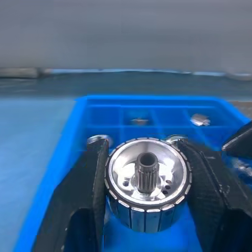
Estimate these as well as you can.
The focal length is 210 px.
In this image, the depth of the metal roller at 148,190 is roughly 7.9 cm.
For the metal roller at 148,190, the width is 3.2 cm.
